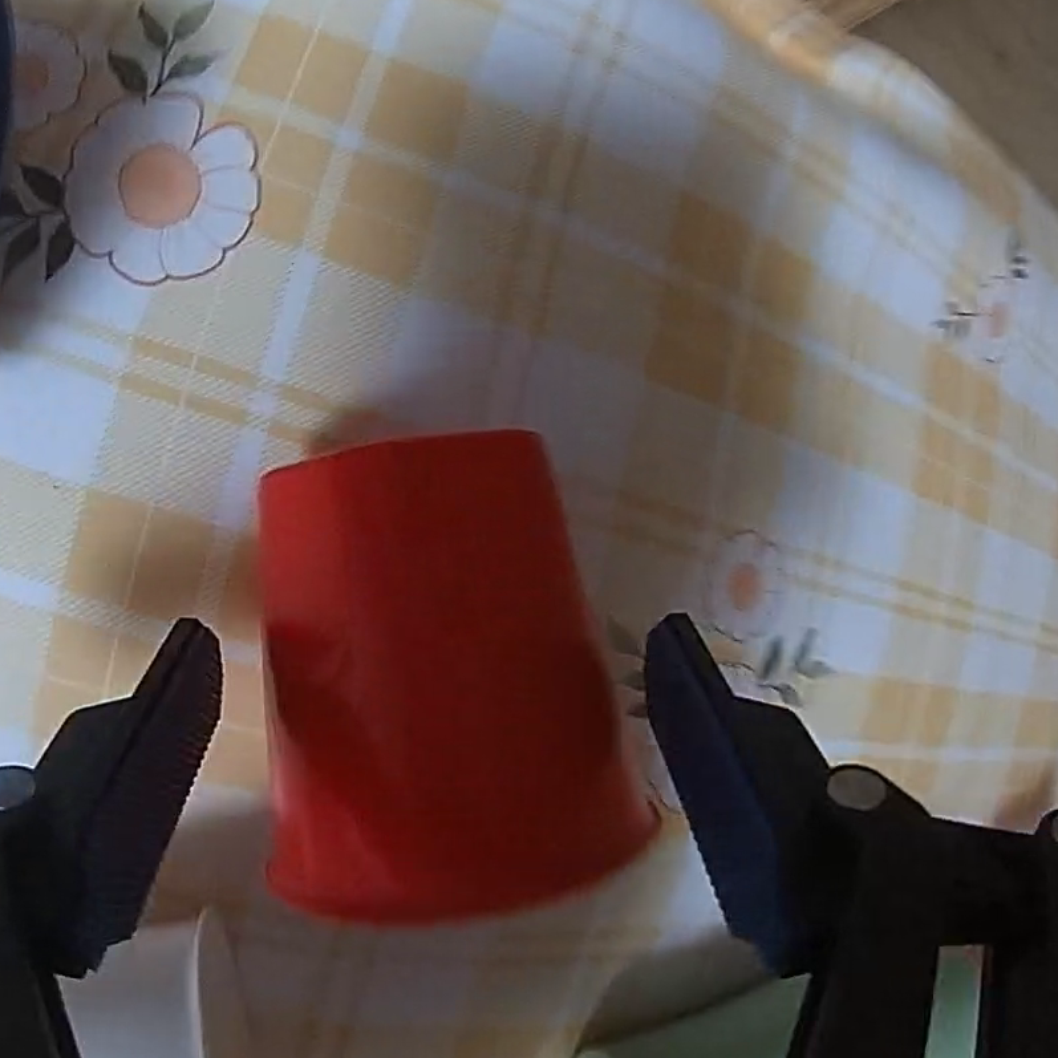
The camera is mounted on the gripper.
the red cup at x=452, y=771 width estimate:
5cm
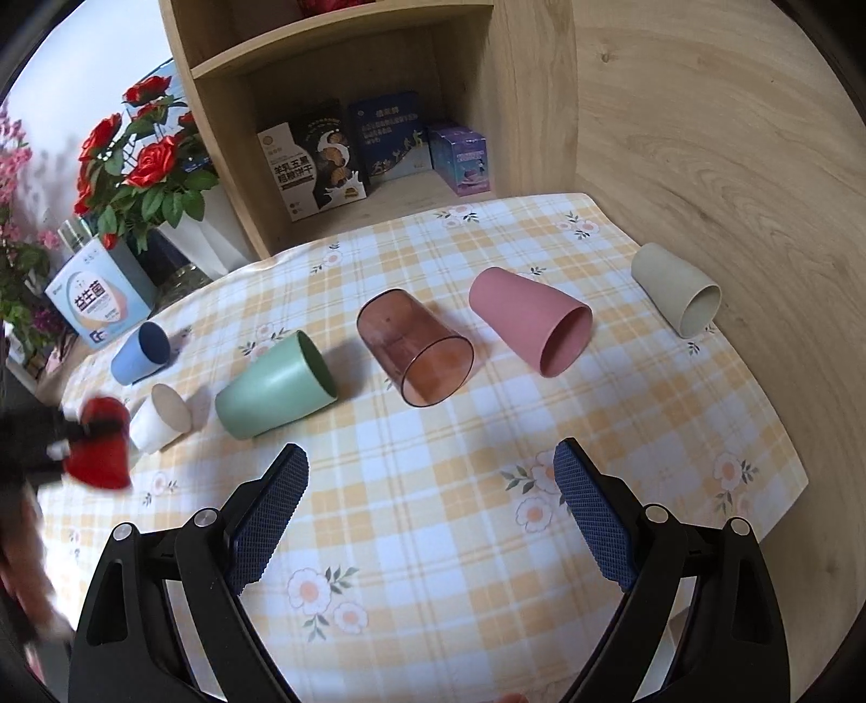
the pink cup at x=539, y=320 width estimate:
6cm
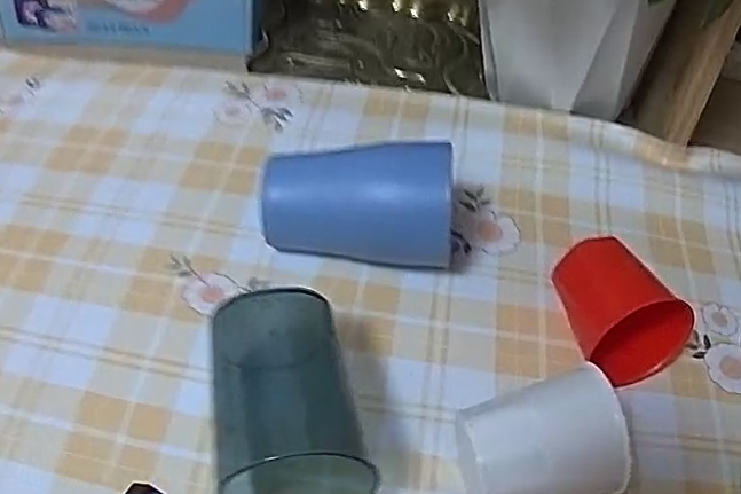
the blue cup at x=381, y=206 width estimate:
6cm
